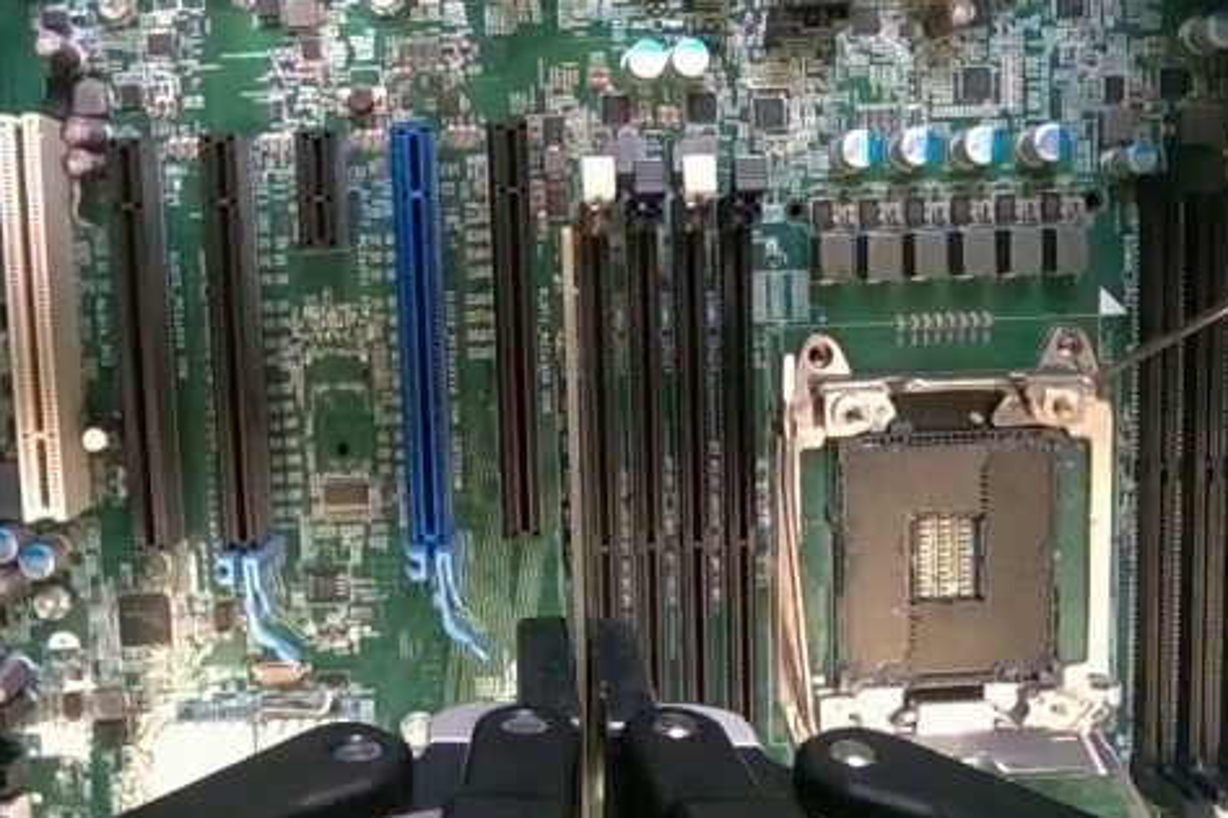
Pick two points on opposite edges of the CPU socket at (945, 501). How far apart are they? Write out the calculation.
Actual size ~ 8.1 cm
Edge pixels: (943, 374), (949, 733)
Apparent size = sqrt((949 - 943)**2 + (733 - 374)**2) = 359 px
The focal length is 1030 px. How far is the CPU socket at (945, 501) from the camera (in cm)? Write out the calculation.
Depth = focal length * actual size / apparent size = 1030 * 8.1 / 359 = 23.2 cm
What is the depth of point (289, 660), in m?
0.230
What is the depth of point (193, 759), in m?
0.231
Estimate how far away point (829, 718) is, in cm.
22.8
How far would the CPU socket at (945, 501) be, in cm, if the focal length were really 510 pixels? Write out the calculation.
Depth = focal length * actual size / apparent size = 510 * 8.1 / 359 = 11.5 cm
